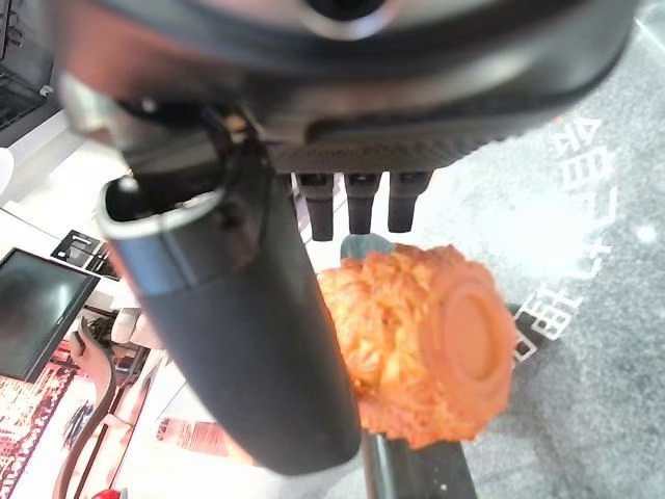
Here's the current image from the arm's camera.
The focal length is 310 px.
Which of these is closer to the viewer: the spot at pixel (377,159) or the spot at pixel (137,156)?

spot at pixel (137,156)

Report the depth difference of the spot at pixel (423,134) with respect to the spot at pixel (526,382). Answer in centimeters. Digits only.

-8.4

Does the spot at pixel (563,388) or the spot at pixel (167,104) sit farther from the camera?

spot at pixel (563,388)

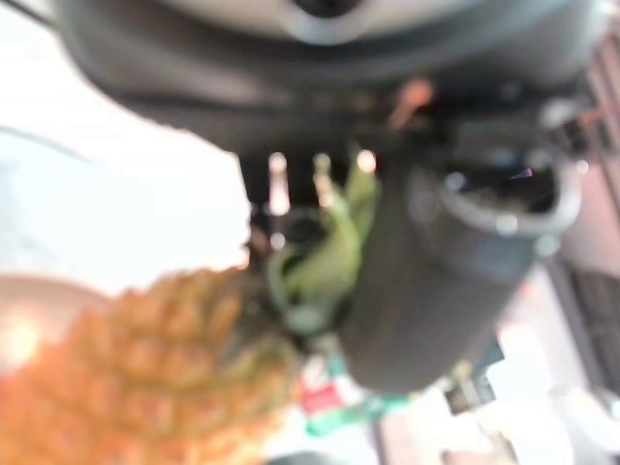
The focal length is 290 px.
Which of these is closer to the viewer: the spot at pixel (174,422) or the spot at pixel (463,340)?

spot at pixel (463,340)

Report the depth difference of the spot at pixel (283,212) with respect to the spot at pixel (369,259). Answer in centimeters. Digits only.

3.7

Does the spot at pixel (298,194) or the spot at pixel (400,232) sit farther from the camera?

spot at pixel (298,194)

